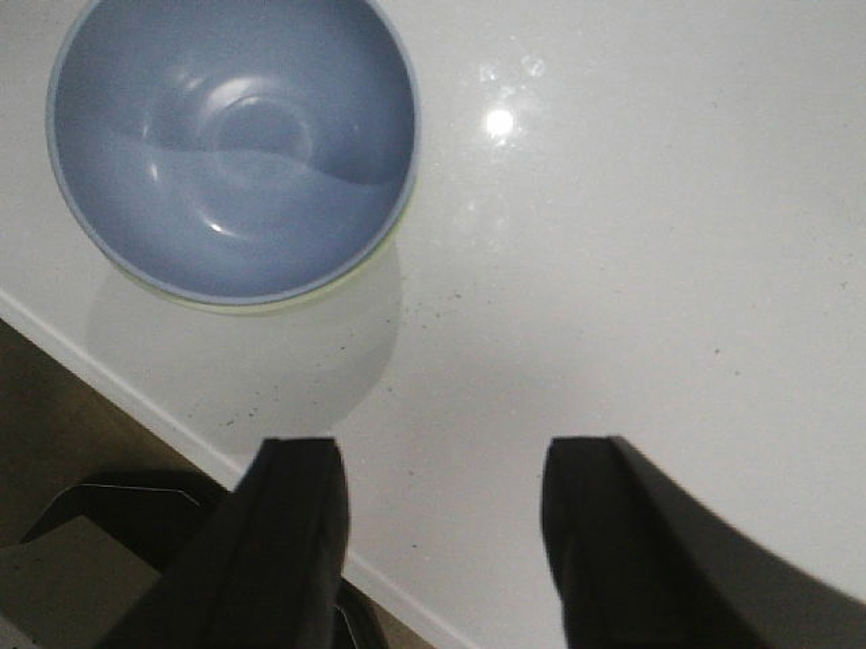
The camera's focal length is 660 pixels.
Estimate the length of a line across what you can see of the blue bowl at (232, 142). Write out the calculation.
Actual size ≈ 13.1 cm
Edge pixels: (49, 152), (413, 152)
Apparent size = 413 − 49 = 364 px
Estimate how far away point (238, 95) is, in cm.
30.9
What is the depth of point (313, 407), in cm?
29.4
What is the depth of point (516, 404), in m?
0.297
